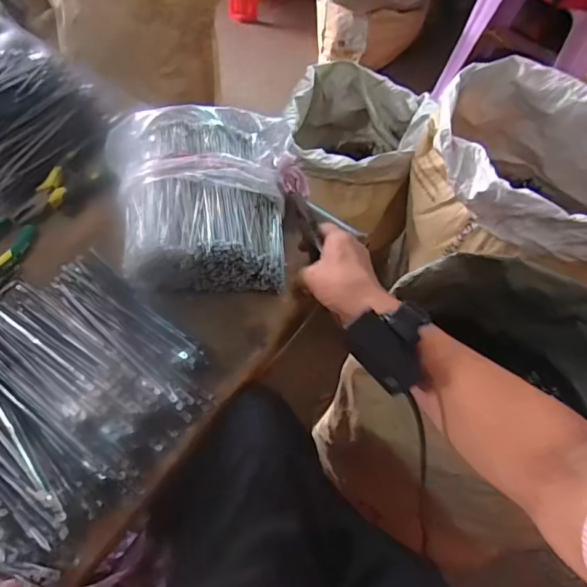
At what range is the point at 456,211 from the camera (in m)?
0.743

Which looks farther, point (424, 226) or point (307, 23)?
point (307, 23)

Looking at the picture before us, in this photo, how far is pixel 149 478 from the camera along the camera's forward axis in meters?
0.418

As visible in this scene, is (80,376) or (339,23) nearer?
(80,376)

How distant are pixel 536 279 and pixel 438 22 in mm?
1746

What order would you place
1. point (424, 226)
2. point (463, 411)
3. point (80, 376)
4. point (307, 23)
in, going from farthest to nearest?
point (307, 23)
point (424, 226)
point (80, 376)
point (463, 411)

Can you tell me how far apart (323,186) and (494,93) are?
0.340m

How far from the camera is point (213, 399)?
0.451 meters

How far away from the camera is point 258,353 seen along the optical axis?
0.488m

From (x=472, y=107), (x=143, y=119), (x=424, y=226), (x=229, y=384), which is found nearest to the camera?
(x=229, y=384)

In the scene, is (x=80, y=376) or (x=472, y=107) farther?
(x=472, y=107)

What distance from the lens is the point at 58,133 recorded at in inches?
23.87

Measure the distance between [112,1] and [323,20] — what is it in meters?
0.894

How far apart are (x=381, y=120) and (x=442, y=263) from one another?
57.2cm

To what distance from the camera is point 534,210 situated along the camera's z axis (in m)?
0.653

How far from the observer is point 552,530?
0.330 metres

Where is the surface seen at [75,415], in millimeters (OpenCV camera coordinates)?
(-195, 109, 400)

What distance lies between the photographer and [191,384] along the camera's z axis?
45.2cm

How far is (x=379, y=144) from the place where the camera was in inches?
47.69

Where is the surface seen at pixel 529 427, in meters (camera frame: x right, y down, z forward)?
(0.167, 0.096, 0.343)

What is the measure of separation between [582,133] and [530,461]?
723 millimetres

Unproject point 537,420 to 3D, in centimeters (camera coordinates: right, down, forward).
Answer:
(17.2, 9.1, 34.2)

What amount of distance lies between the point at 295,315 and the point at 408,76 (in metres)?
2.017
